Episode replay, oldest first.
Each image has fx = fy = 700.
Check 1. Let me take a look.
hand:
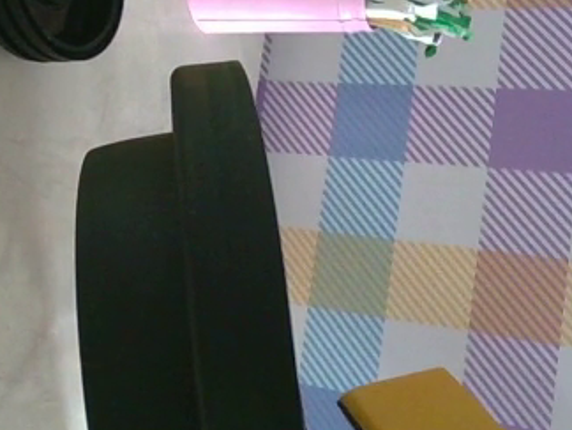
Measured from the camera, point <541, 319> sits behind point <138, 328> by 67 cm.
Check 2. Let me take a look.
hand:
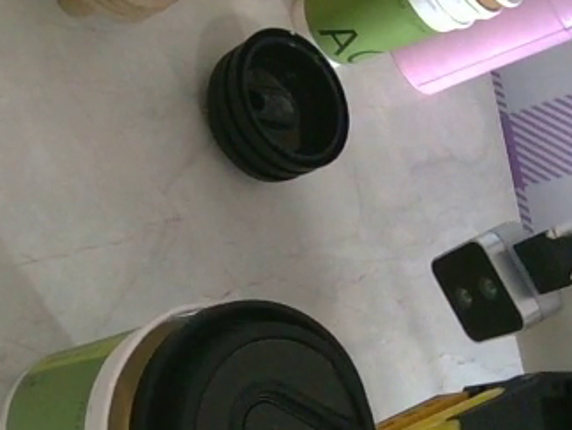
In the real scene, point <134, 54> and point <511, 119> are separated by 56 cm, point to point.
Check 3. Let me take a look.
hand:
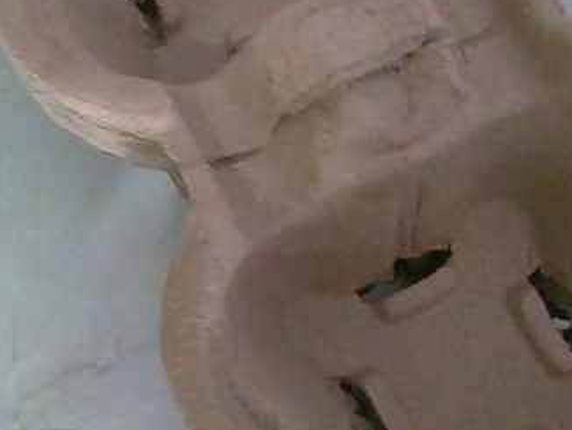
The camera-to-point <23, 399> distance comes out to 16 cm.
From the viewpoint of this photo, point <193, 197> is 11 cm away.
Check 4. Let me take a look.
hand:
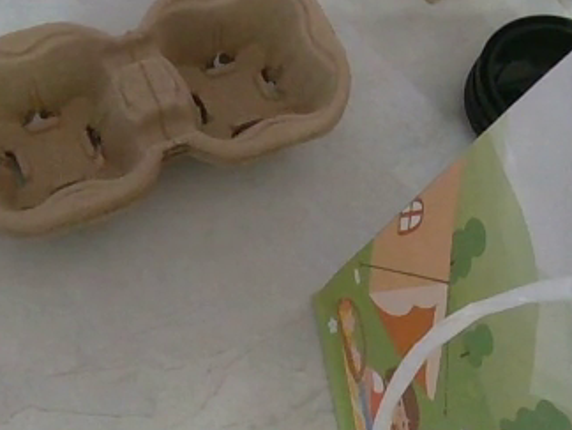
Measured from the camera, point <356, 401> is 34 cm away.
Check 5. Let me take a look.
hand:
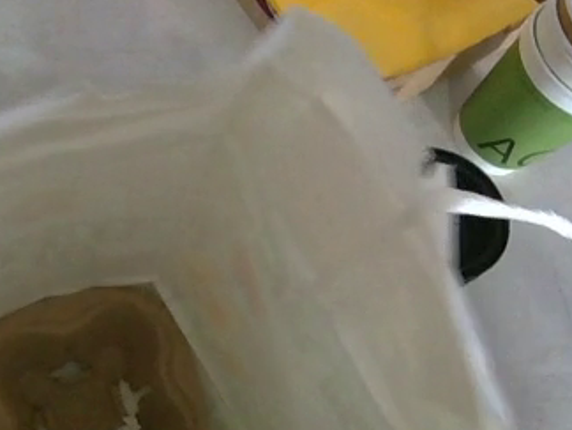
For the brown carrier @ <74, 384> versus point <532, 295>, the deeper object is point <532, 295>.
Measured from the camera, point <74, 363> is 33 cm away.
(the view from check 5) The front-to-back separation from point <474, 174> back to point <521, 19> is 8 cm.
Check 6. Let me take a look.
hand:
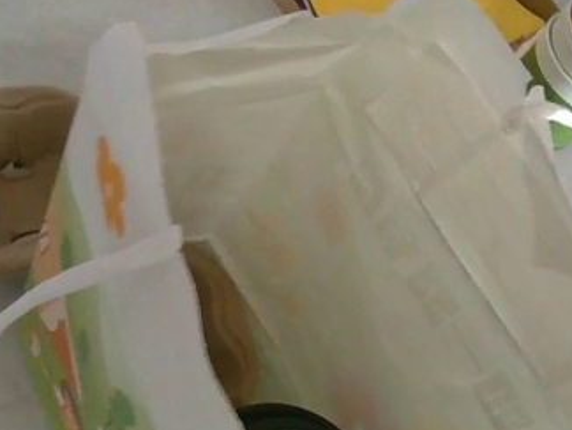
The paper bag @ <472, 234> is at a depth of 24 cm.
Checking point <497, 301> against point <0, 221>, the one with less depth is point <497, 301>.
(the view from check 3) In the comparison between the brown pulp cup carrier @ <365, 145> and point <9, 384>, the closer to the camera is the brown pulp cup carrier @ <365, 145>.
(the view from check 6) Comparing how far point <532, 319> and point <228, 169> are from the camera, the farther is point <228, 169>.
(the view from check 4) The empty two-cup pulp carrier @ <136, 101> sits 35 cm from the camera.
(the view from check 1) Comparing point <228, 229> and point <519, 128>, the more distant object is point <519, 128>.
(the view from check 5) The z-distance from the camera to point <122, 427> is 34 cm.
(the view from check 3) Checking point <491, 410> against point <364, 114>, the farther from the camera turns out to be point <491, 410>.
